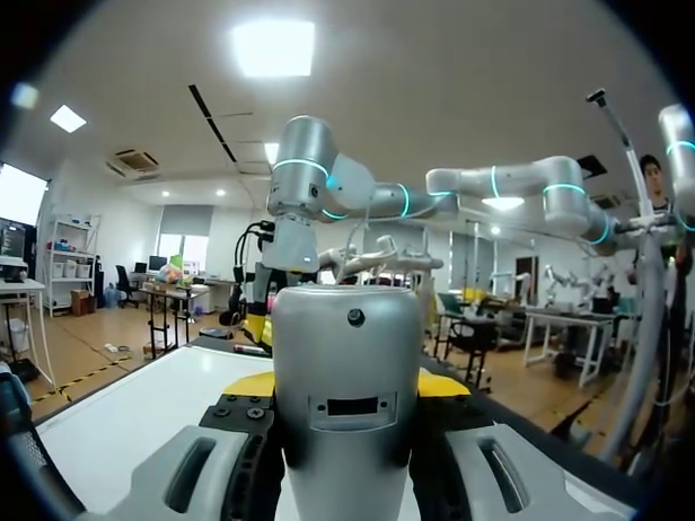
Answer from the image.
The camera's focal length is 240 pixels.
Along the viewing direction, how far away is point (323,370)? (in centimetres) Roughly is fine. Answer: From where the picture was taken, point (323,370) is about 6 cm away.
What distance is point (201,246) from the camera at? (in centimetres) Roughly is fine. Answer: The range from the camera to point (201,246) is 430 cm.
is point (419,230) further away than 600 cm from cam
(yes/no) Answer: No.
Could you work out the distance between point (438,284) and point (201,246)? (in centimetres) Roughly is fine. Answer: Point (201,246) lies at a distance from point (438,284) of about 493 cm.
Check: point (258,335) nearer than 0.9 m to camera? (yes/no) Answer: Yes.
